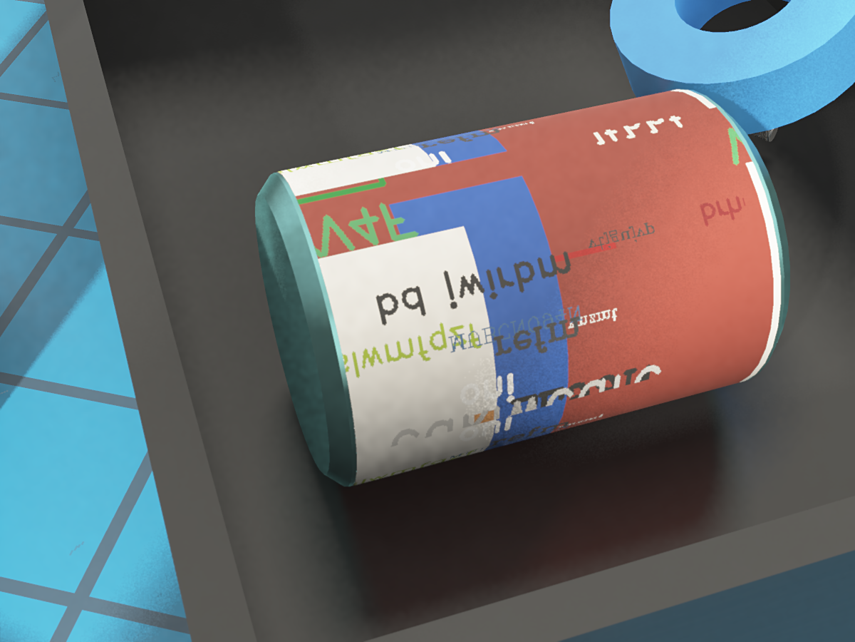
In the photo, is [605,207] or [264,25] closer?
[605,207]

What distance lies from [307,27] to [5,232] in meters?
0.136

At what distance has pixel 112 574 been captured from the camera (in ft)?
0.955

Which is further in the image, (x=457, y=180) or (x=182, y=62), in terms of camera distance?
(x=182, y=62)

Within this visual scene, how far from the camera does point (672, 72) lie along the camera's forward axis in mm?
312

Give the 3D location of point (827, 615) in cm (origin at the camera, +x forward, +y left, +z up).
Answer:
(22.1, -7.0, -5.2)

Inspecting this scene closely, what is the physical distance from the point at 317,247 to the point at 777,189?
18.3cm

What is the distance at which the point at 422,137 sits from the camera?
403mm

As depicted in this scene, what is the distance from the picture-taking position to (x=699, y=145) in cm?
28.0

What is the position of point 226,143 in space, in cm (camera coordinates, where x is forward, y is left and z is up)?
(40.1, 6.4, 5.6)

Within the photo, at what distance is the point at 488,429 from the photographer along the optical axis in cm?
27.7

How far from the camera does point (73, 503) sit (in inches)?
12.02

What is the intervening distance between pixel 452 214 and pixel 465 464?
73mm

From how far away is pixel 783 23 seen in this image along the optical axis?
0.307m

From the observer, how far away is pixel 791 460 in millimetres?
311

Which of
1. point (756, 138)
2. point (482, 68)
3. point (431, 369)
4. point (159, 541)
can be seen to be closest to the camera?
point (431, 369)

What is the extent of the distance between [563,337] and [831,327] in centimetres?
11.1

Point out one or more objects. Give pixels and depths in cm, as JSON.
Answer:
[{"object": "can", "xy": [520, 279], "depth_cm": 26.4}]
